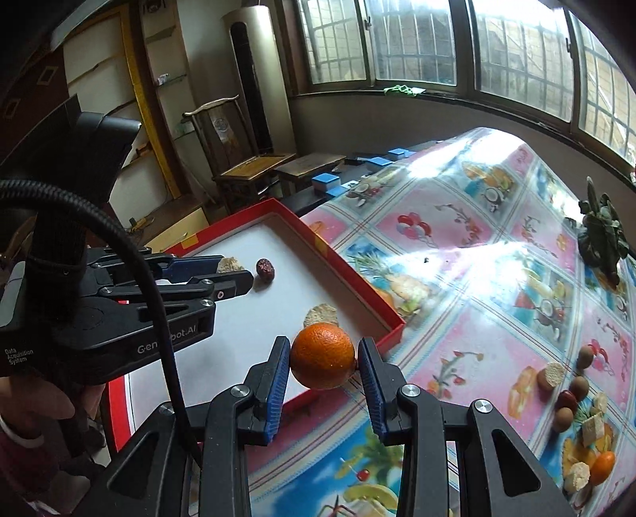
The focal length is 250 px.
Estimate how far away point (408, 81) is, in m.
1.036
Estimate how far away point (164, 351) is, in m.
0.052
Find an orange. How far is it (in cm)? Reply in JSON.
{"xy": [323, 354], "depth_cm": 11.2}
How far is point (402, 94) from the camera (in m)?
0.986
